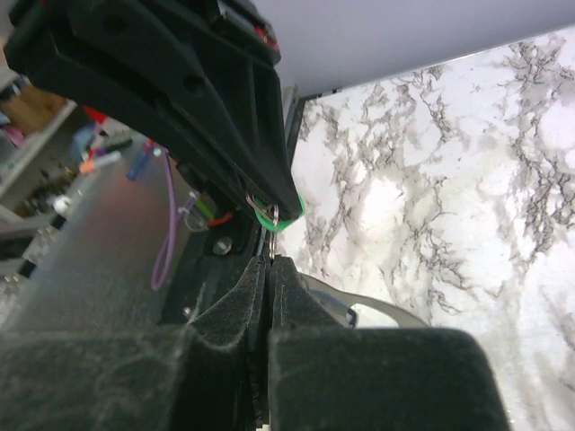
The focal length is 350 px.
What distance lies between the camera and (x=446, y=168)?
0.432 meters

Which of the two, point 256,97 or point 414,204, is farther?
point 414,204

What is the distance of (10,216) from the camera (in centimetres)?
179.4

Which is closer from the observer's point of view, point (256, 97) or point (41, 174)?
point (256, 97)

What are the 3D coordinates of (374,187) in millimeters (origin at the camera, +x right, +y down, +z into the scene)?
(110, -41, 463)

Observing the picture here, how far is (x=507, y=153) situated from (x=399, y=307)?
22.8 centimetres

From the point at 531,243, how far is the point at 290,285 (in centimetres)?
32.7

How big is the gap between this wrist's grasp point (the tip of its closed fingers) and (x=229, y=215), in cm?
39.6

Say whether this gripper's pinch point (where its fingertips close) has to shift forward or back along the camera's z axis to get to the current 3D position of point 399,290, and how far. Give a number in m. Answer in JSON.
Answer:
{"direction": "forward", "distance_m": 0.214}

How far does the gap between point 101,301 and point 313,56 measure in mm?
557

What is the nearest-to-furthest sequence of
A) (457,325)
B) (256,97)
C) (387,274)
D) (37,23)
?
(37,23)
(256,97)
(457,325)
(387,274)

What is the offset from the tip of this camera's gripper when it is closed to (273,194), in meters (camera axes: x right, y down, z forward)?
(-0.002, -0.031, 0.019)

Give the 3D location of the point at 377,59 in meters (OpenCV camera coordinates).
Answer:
(0.158, -0.286, 0.632)

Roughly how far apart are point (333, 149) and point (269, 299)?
47.0 centimetres

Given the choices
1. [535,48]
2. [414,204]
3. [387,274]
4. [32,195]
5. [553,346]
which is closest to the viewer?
[553,346]

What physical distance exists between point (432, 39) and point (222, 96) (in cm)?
56.1

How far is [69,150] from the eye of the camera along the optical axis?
87.66 inches

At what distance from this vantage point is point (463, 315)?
1.061 feet

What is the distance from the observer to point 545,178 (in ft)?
1.215

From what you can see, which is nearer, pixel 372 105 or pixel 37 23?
pixel 37 23

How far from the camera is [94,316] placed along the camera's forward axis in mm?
538

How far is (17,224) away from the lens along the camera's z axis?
81.0cm

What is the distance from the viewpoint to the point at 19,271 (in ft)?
2.221

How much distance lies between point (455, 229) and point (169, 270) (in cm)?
39.5

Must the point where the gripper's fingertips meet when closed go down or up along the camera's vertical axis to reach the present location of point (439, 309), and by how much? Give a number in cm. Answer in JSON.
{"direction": "down", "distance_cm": 6.8}

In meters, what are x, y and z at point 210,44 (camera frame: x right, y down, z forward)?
(-0.033, -0.072, 0.145)

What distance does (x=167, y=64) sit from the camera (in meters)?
0.126
